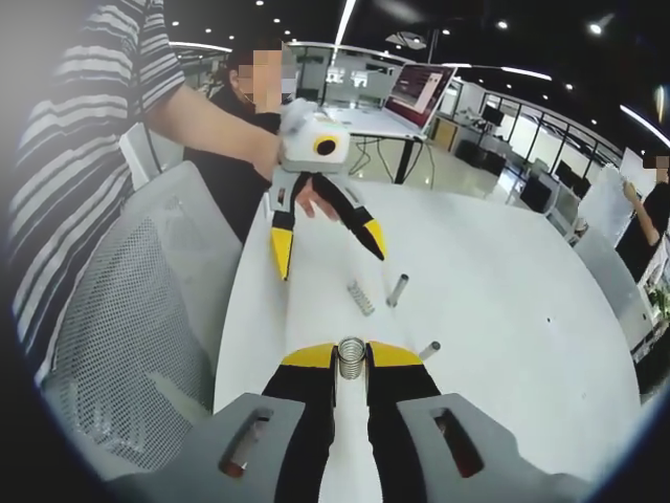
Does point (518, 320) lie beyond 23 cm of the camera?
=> yes
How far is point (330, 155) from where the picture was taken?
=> 24.0 cm
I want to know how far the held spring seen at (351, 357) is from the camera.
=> 11.3 cm
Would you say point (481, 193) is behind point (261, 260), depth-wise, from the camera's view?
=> yes
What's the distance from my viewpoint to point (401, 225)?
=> 46.6 cm
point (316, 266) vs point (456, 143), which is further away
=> point (456, 143)
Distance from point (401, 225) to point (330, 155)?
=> 27.2 cm
